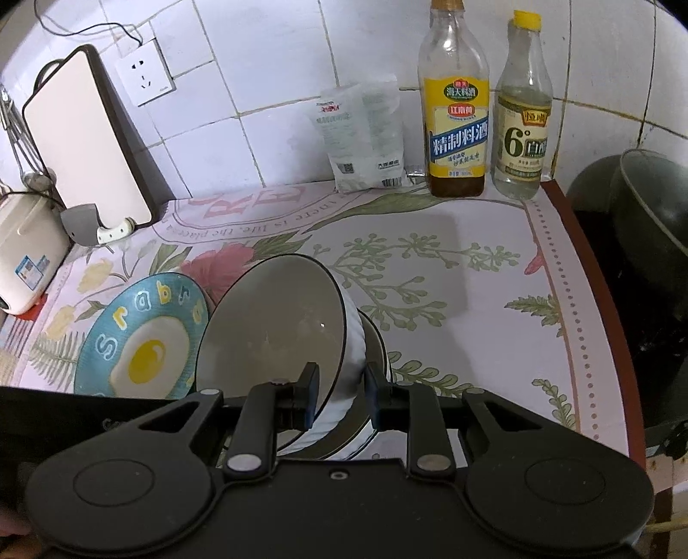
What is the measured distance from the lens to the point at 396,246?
0.347m

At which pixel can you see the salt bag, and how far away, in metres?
[366, 138], 0.357 metres

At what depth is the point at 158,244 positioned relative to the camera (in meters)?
0.452

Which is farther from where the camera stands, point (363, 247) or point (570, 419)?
point (363, 247)

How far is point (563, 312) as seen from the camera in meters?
0.257

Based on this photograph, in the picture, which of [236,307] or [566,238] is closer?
[236,307]

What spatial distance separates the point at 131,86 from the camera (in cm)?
32.6

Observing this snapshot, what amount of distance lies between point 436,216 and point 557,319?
0.608 ft

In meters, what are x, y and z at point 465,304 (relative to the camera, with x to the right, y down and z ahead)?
(0.119, 0.006, 0.287)

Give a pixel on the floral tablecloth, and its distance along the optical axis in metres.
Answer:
(452, 267), 0.315 metres

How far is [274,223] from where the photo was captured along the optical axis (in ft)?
1.357

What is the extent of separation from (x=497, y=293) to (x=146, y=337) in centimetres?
37.2

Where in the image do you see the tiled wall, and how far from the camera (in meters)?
(267, 86), 0.345 meters

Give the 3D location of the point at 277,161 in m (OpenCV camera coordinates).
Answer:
(-0.091, -0.206, 0.444)

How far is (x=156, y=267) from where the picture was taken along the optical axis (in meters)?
0.415

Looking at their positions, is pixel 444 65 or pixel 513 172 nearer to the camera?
pixel 444 65

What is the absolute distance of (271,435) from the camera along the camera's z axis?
0.068 m

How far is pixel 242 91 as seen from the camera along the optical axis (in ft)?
1.156

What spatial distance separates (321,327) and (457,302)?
7.05 inches

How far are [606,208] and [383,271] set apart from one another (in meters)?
0.414
